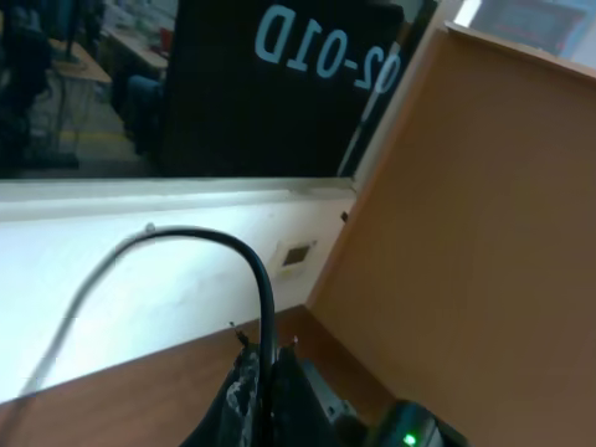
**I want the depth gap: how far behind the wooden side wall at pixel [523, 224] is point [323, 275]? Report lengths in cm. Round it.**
35

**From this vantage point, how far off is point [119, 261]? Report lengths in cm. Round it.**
63

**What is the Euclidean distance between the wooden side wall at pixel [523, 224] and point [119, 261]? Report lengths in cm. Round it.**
74

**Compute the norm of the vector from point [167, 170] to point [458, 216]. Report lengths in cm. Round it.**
61

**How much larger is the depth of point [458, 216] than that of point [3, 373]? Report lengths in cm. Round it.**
28

